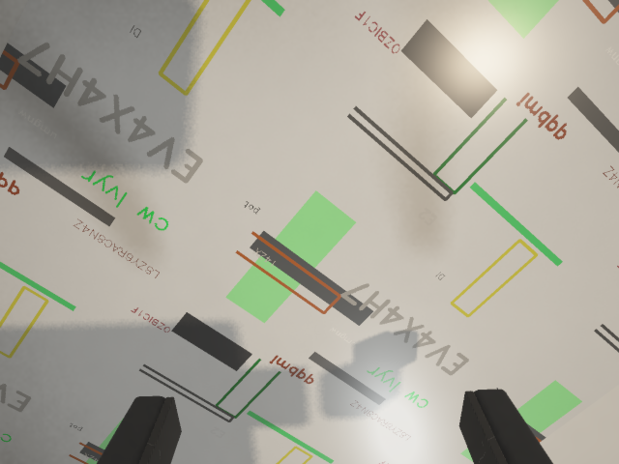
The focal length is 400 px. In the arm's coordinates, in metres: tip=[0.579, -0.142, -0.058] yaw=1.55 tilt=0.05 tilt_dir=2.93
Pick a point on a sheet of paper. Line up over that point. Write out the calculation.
Sheet of paper: pixel (306, 222)
Where the gripper would land: (316, 336)
Gap right in the picture: about -0.002 m
Gap up in the picture: about 0.040 m
Picture right, in the arm's axes = (cos(yaw), sin(yaw)) = (cos(1.55), sin(1.55)) = (0.021, 1.000)
Picture up, in the arm's axes = (-sin(yaw), cos(yaw)) = (-1.000, 0.021)
Move = gap right * picture right + gap up * picture up = -0.002 * (0.021, 1.000) + 0.040 * (-1.000, 0.021) = (-0.040, -0.001) m
New position = tip + move = (0.579, -0.142) + (-0.040, -0.001) = (0.539, -0.143) m
Distance to move = sqrt((-0.040)^2 + (-0.001)^2) = 0.040 m
Lined up to begin with (within 0.02 m)? 0.040 >= 0.02, so no
